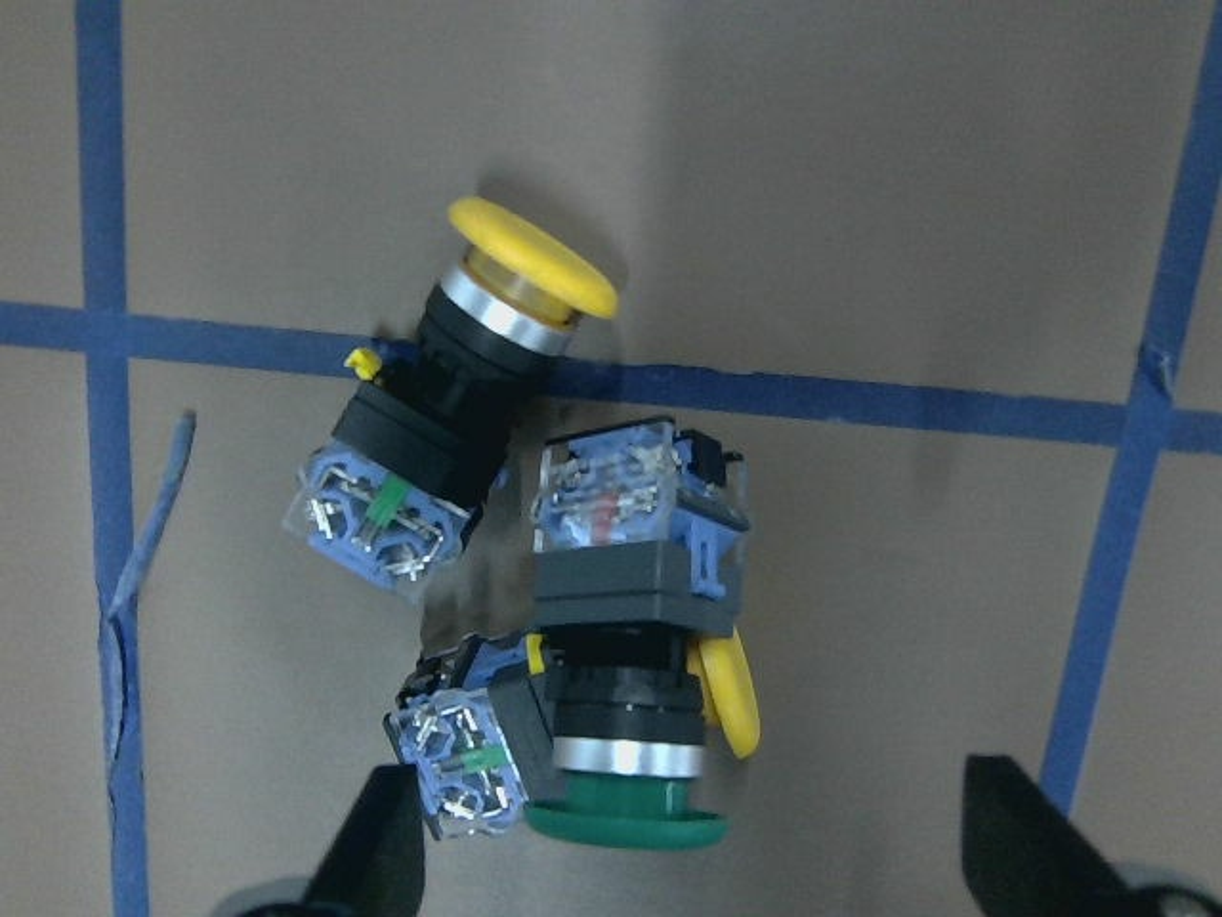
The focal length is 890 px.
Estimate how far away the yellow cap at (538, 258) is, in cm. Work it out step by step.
Physical size ≈ 3.7 cm
Edges: (453, 205), (615, 306)
Apparent size = √((615 - 453)² + (306 - 205)²) = 191 px
Distance = focal length · physical size / apparent size = 890 · 3.7 / 191 = 17.2 cm
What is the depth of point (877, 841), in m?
0.23
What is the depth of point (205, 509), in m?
0.21
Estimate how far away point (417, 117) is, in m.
0.19
